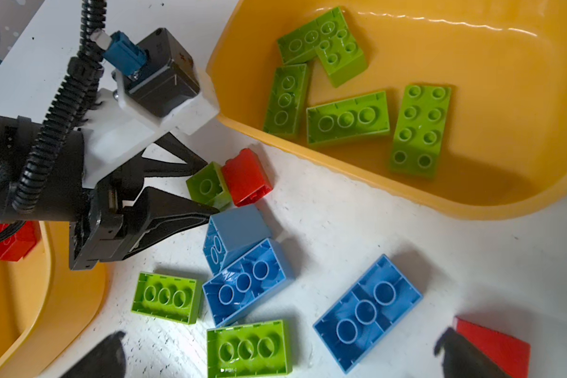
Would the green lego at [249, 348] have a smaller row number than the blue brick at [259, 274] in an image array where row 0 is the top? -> no
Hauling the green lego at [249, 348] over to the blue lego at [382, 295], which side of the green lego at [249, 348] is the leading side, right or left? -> right
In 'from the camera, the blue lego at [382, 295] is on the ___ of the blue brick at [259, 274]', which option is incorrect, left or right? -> left
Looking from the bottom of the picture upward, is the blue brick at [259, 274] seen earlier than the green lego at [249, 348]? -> no
